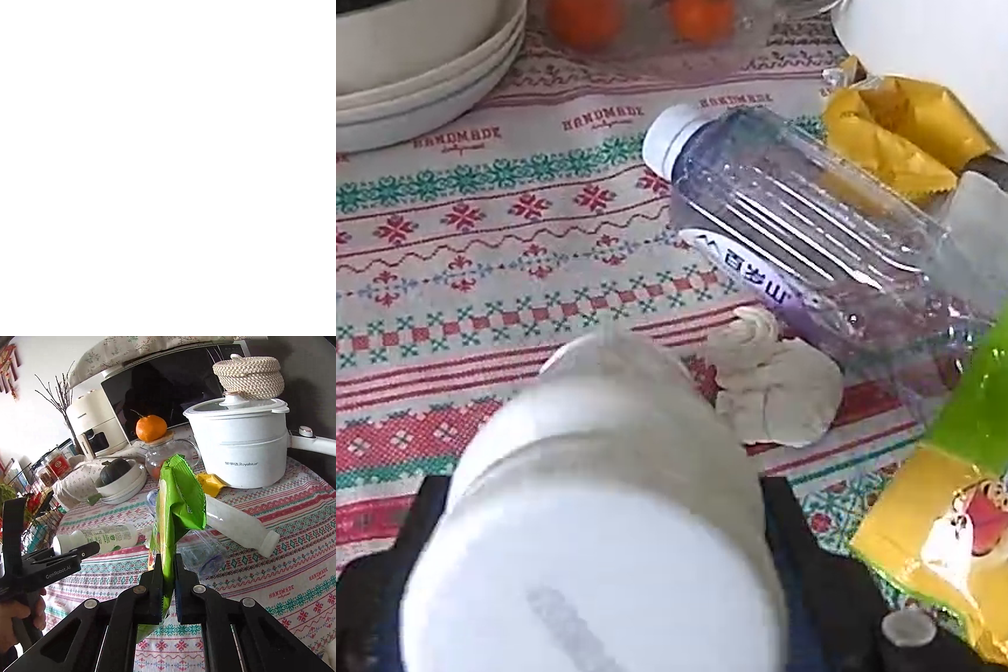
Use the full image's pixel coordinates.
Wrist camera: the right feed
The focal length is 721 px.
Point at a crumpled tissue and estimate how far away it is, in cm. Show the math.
Pixel: (775, 381)
Opposite edges: (706, 340), (826, 431)
Size in pixels = √((826 - 706)² + (431 - 340)²) = 151 px
True size ≈ 5.0 cm
Distance from the camera = focal length · true size / size in pixels = 721 · 5.0 / 151 = 23.9 cm
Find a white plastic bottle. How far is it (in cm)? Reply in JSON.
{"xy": [594, 574], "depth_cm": 6.5}
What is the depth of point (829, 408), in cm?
22.6
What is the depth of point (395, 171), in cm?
30.8
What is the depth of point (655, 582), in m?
0.065
